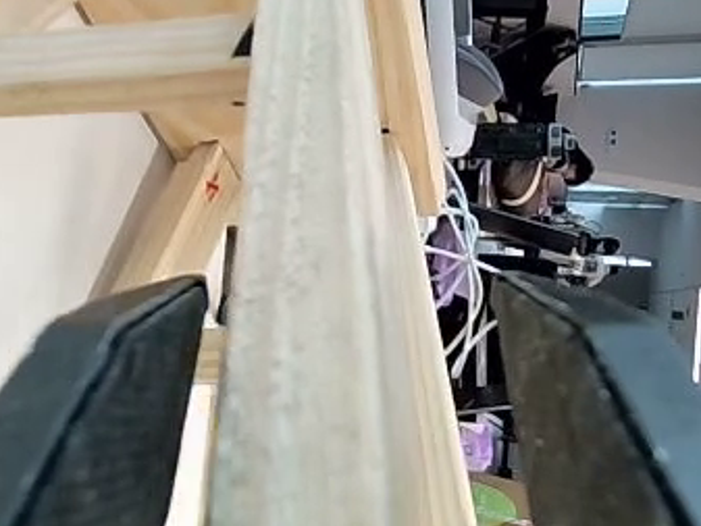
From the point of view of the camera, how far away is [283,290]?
0.09 meters

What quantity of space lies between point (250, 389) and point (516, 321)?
0.129 feet

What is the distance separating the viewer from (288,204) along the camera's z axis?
9.6 centimetres

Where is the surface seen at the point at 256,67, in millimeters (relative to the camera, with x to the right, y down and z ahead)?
(-18, -37, 119)

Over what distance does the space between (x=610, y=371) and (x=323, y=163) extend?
2.14 inches

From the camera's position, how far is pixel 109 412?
0.220 feet

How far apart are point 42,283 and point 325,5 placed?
197 millimetres

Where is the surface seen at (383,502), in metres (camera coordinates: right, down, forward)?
(0.004, 0.026, 0.068)

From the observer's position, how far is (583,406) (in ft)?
0.22

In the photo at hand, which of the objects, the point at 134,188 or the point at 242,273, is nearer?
the point at 242,273

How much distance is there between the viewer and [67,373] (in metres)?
0.07

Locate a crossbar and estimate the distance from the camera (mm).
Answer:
[63,69], 141 mm

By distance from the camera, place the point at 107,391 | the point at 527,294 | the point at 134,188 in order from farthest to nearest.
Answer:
1. the point at 134,188
2. the point at 527,294
3. the point at 107,391

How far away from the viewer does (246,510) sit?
2.72 inches

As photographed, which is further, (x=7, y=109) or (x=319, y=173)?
(x=7, y=109)

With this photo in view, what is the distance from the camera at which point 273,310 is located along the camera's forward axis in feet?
0.28

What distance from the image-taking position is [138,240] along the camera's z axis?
1.041 feet

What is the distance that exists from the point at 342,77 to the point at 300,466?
7.0 cm
